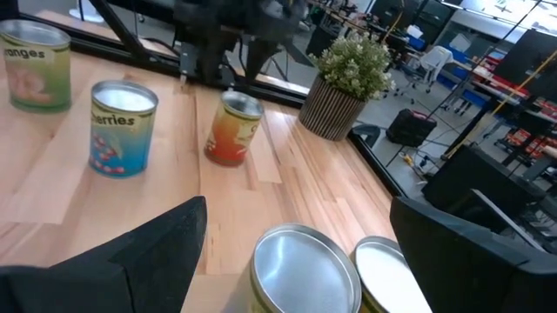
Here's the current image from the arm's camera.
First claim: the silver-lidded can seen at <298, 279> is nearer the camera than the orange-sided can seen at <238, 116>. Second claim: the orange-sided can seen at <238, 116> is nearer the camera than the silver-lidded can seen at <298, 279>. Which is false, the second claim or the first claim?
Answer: the second claim
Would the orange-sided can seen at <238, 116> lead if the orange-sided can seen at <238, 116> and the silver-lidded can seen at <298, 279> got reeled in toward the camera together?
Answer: no
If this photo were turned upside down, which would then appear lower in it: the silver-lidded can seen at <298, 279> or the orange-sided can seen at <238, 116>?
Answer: the orange-sided can
